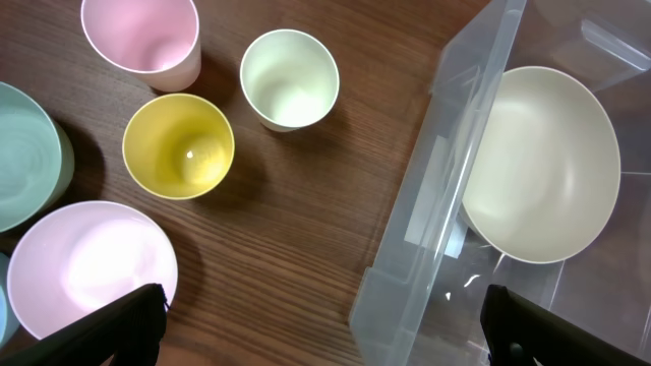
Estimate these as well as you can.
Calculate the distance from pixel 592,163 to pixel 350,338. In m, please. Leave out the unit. 0.313
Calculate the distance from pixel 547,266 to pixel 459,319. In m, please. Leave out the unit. 0.129
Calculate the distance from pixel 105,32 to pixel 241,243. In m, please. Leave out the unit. 0.208
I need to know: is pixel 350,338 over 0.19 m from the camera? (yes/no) yes
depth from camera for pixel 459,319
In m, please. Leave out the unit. 0.374
